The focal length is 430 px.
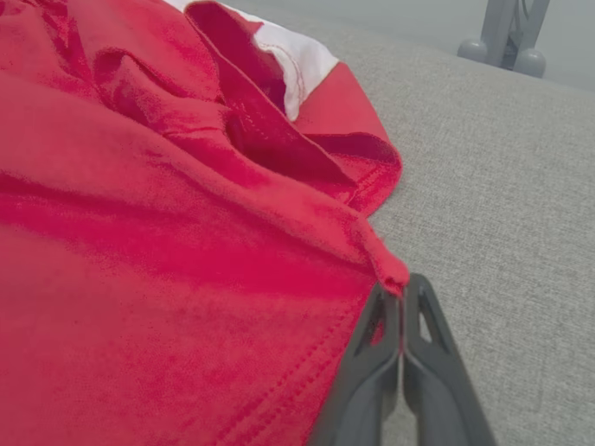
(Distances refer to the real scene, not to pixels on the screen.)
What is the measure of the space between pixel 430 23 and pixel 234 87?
43.4cm

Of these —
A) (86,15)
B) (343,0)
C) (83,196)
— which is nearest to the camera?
(83,196)

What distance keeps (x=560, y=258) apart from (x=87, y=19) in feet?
0.817

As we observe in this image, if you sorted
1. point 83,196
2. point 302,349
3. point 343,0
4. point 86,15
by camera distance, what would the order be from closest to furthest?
point 302,349
point 83,196
point 86,15
point 343,0

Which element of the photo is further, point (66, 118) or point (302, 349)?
point (66, 118)

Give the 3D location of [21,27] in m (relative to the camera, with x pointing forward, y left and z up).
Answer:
(0.260, 0.141, 0.102)

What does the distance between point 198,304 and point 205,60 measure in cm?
11.4

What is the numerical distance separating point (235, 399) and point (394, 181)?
0.113m

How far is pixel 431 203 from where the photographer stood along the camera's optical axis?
190mm

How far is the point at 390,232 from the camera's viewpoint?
0.593ft

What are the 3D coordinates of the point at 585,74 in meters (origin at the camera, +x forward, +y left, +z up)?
(0.478, -0.356, 0.190)

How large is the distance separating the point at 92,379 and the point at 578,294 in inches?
6.97

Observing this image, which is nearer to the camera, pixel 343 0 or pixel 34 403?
pixel 34 403

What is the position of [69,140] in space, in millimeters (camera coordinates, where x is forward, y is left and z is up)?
(192, 87, 32)

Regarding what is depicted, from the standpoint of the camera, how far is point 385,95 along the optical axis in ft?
0.832

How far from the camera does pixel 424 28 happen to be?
0.545 metres

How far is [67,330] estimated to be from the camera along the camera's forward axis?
158 millimetres

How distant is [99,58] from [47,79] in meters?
0.036

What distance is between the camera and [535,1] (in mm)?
463

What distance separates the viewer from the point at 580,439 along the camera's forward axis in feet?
0.389

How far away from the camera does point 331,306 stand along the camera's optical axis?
151 mm

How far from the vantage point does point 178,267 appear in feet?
0.548

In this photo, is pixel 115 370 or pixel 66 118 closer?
pixel 115 370
